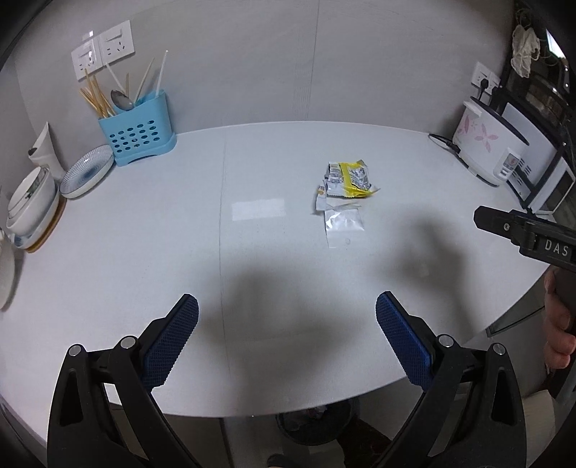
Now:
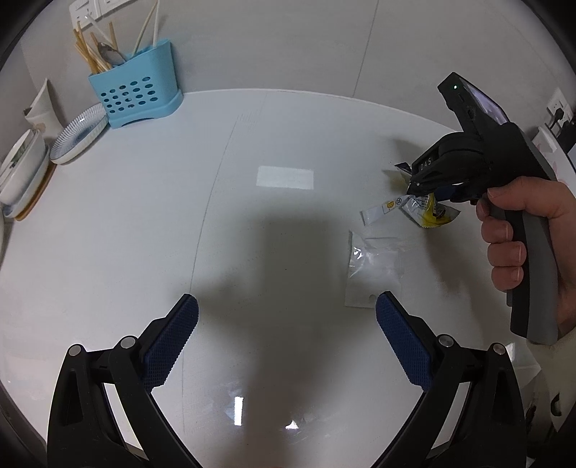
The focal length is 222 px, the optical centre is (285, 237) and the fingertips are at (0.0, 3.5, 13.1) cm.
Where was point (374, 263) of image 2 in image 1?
[342, 218]
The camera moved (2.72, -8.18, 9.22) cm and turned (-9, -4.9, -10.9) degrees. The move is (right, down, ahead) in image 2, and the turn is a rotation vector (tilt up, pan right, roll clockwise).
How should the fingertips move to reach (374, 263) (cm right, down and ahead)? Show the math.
Match in image 1: (342, 218)
Lens distortion: small
Without the rotation = (342, 218) rotated by (9, 4.9, 10.9) degrees = (370, 195)
Parallax in y = 195 - 263 = -68 px
Pixels from centre = 195 - 237 = -42 px
Depth = (focal length * move down - pixels from centre * move ahead) / parallax = (222 * (-8.18) - (-42) * 9.22) / (-68) = (-1815.96 - (-387.24)) / (-68) = -1428.72 / (-68) = 21.0 cm
Right of the camera: about 8.9 cm
Down from the camera: about 2.6 cm
Offset = (right, down, depth) - fingertips = (8.9, 2.6, 21.0) - (0.0, 3.5, 13.1) = (8.9, -0.9, 7.9) cm
Between the fingers? no
